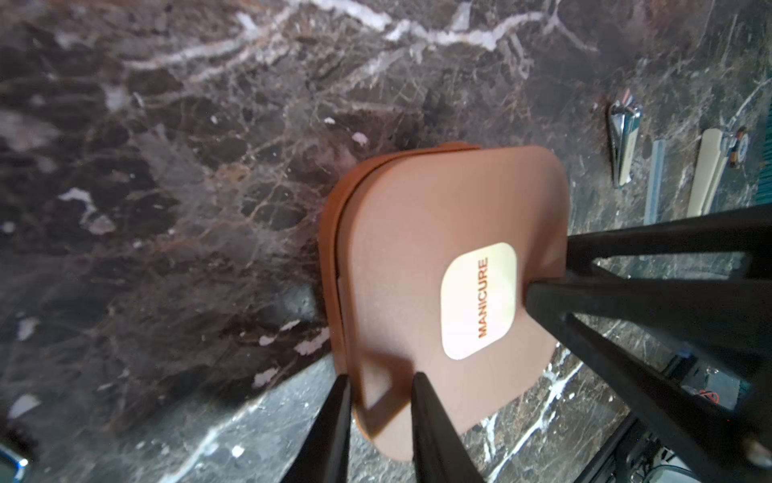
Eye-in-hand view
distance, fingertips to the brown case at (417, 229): 5.4 centimetres.
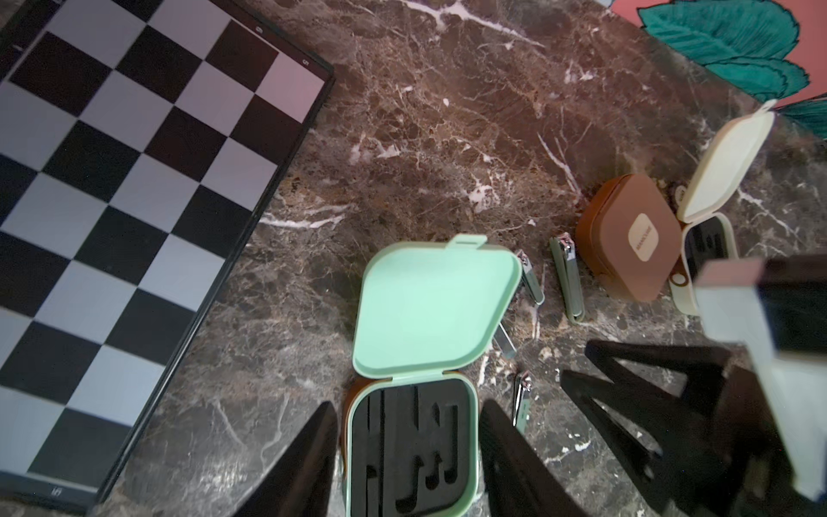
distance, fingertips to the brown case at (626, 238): 30.4 centimetres.
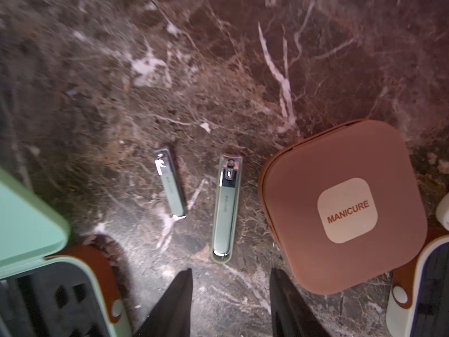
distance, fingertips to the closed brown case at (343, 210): 9.6 centimetres.
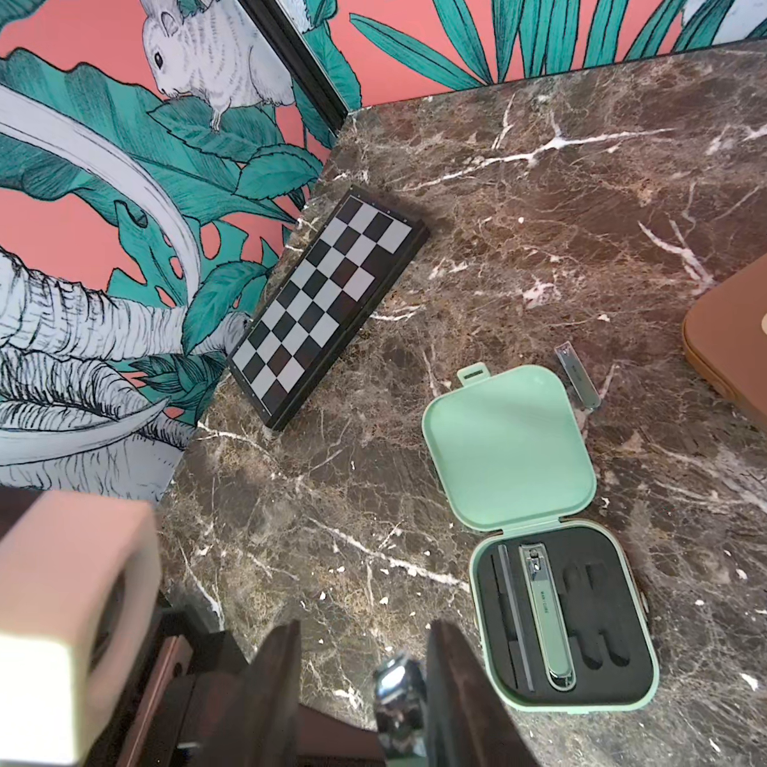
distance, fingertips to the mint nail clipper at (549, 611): 26.0 centimetres.
